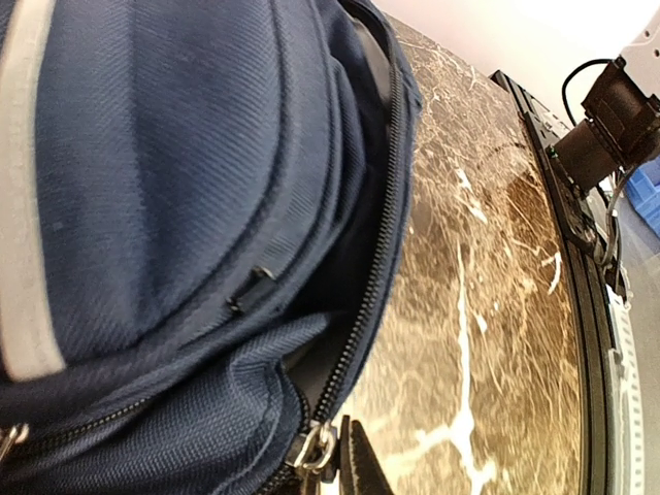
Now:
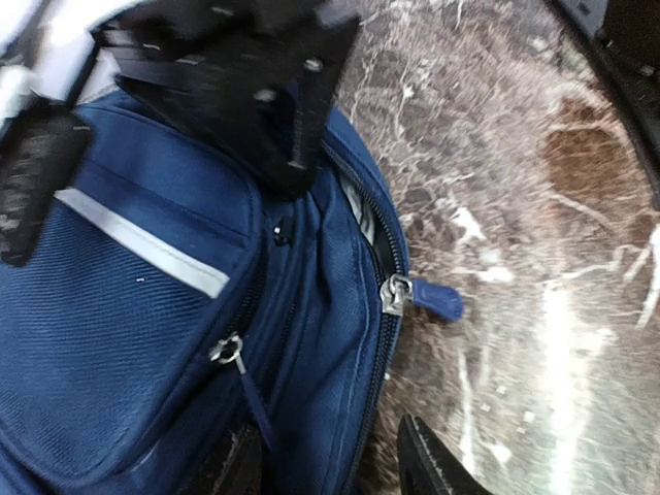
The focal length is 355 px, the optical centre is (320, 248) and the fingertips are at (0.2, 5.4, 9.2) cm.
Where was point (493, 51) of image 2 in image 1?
[487, 116]
